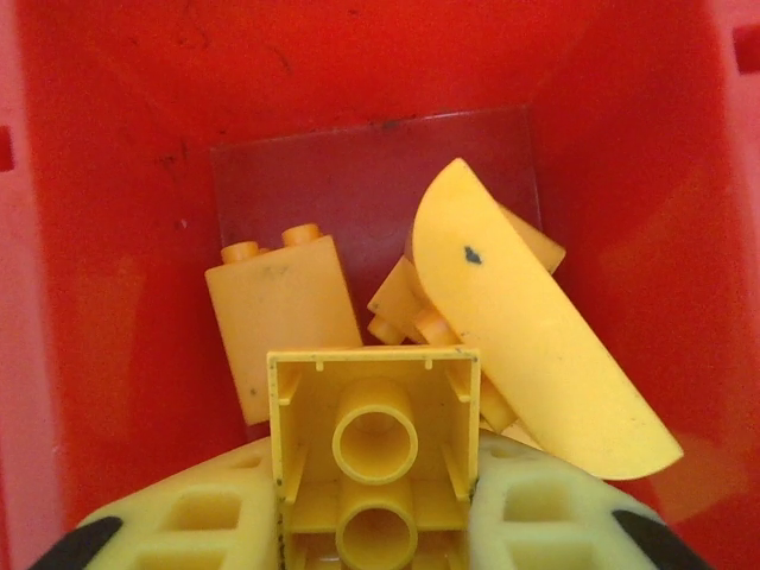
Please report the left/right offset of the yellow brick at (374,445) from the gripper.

left by 0.1cm

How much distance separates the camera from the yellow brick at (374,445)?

8.1cm

